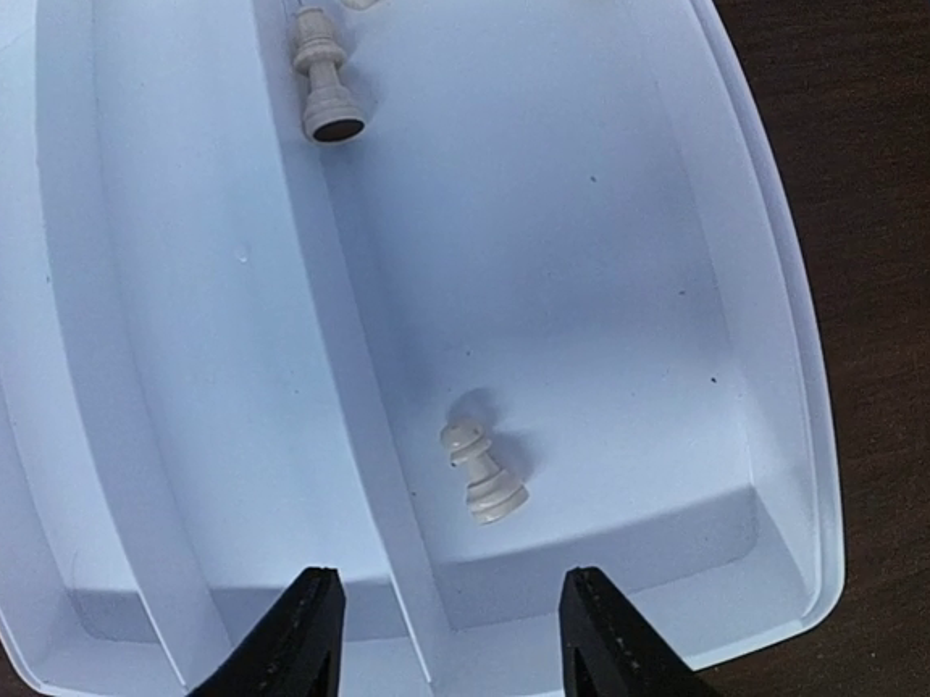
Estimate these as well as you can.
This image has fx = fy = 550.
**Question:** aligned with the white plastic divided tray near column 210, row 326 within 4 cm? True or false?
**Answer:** False

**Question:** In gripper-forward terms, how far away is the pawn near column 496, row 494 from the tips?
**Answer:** Around 4.3 cm

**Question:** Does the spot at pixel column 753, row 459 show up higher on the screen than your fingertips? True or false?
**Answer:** True

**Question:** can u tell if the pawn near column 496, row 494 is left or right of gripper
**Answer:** Right

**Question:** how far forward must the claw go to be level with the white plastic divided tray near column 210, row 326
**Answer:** Around 7.7 cm

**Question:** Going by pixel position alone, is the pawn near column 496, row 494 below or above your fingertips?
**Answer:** Above

